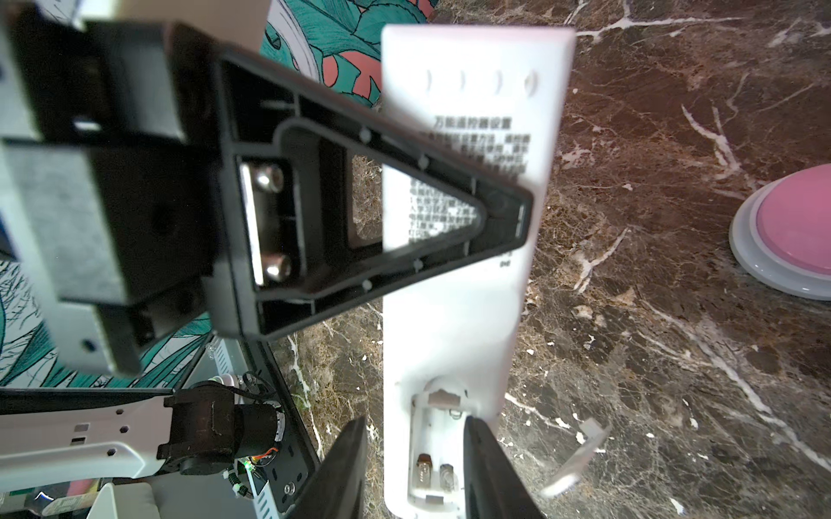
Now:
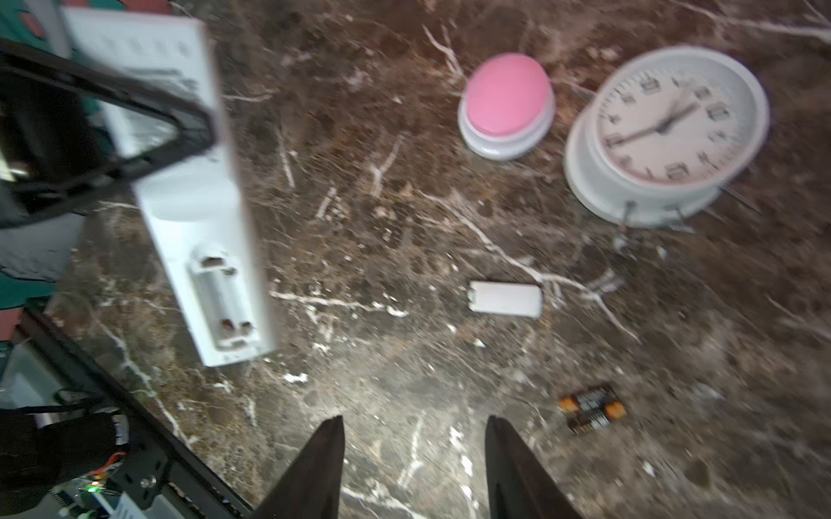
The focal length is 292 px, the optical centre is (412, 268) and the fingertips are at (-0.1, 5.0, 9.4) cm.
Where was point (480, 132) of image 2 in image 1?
[777, 256]
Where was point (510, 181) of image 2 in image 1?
[820, 333]
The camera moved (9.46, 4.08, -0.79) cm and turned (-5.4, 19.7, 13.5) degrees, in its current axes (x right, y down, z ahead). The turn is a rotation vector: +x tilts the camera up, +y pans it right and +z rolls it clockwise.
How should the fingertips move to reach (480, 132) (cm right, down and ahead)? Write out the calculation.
Same point in image 1: (777, 256)
Lens distortion: small
Without the rotation = (777, 256) rotated by (5.4, -19.7, -13.5) degrees = (585, 181)
Shift in x = 585 - 480 = 105 px
Pixels from centre = 585 - 412 = 173 px
Depth = (focal length * move right - pixels from centre * move ahead) / shift = (292 * 9.46 - 173 * (-0.79)) / 105 = (2762.32 - (-136.67)) / 105 = 2898.99 / 105 = 27.6 cm
Right of the camera ≈ 6.5 cm
Down from the camera ≈ -12.1 cm
From the fingertips = (right, down, depth) - fingertips = (6.5, -12.1, 27.6) - (-0.1, 5.0, 9.4) = (6.6, -17.1, 18.2) cm
Between the fingers? no
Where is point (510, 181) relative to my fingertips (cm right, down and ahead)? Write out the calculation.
Same point in image 1: (820, 333)
Lens distortion: small
Without the rotation = (820, 333) rotated by (5.4, -19.7, -13.5) degrees = (614, 231)
Shift in x = 614 - 510 = 104 px
Pixels from centre = 614 - 412 = 202 px
Depth = (focal length * move right - pixels from centre * move ahead) / shift = (292 * 9.46 - 202 * (-0.79)) / 104 = (2762.32 - (-159.58)) / 104 = 2921.9 / 104 = 28.1 cm
Right of the camera ≈ 9.5 cm
Down from the camera ≈ -7.8 cm
From the fingertips = (right, down, depth) - fingertips = (9.5, -7.8, 28.1) - (-0.1, 5.0, 9.4) = (9.6, -12.8, 18.7) cm
Between the fingers? no
